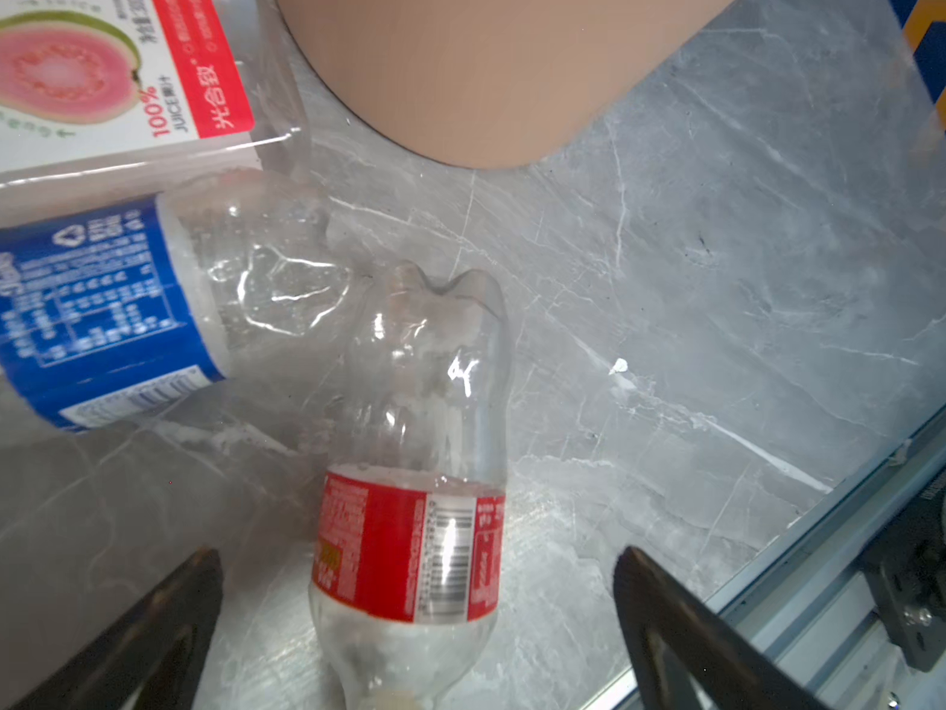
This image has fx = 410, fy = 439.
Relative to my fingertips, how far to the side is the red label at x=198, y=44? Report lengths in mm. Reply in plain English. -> The lateral shift required before the jaws line up with the red label at x=198, y=44 is 66 mm left.
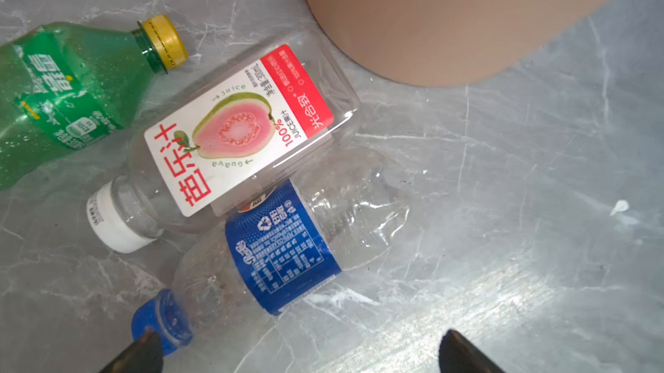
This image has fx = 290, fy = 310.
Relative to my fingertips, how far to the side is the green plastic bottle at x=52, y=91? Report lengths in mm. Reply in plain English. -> The lateral shift required before the jaws line up with the green plastic bottle at x=52, y=91 is 130 mm left.
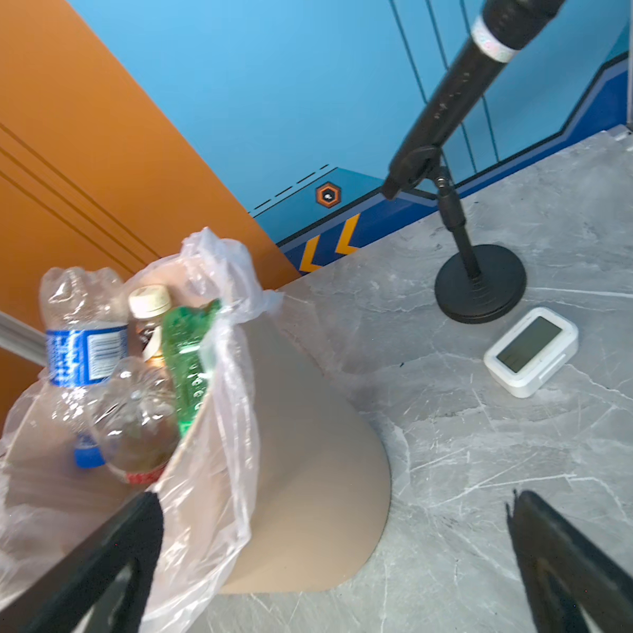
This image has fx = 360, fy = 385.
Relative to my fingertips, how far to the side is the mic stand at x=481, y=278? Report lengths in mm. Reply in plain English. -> The lateral shift required before the jaws line up with the mic stand at x=481, y=278 is 195 mm right.
